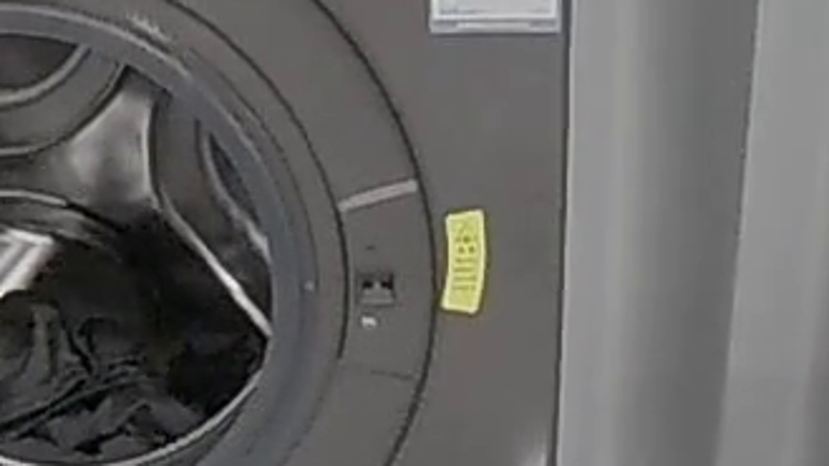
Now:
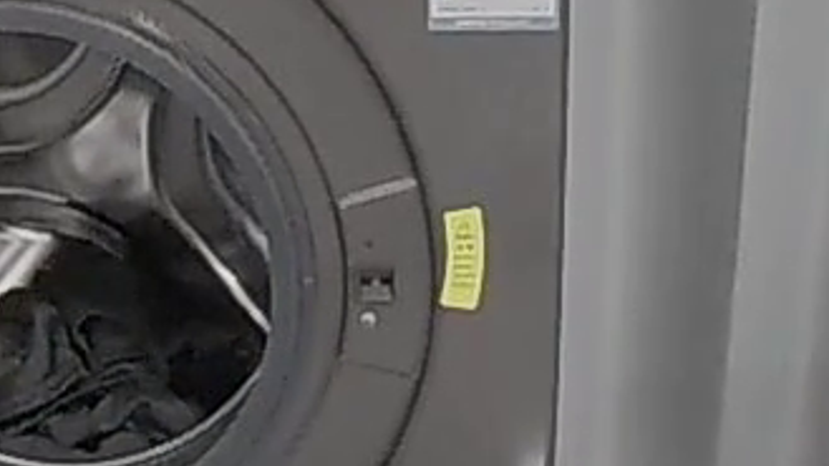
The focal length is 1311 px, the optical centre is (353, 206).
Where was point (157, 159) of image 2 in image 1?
[157, 162]
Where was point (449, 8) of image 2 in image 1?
[451, 11]
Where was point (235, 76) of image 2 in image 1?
[236, 79]
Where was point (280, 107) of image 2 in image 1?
[281, 109]
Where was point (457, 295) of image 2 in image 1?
[458, 299]
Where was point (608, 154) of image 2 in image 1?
[610, 157]
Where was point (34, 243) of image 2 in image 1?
[33, 245]
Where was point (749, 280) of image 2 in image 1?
[750, 283]
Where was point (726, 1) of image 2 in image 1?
[728, 3]
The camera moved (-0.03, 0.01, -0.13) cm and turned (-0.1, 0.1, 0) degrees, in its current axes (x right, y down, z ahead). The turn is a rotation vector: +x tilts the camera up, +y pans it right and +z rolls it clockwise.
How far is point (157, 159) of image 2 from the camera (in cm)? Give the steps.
In image 1: (157, 162)
Lens distortion: small
Without the rotation = (157, 162) rotated by (0.1, -0.1, 0) degrees = (155, 160)
Shift in x = 155 − 157 = -2 px, too small to triangulate
Depth ≈ 96.9 cm
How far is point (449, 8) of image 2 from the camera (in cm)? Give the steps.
In image 1: (451, 11)
Lens distortion: small
Without the rotation = (451, 11) rotated by (0.1, -0.1, 0) degrees = (449, 9)
Shift in y = 9 − 8 = 1 px, too small to triangulate
Depth ≈ 65.7 cm
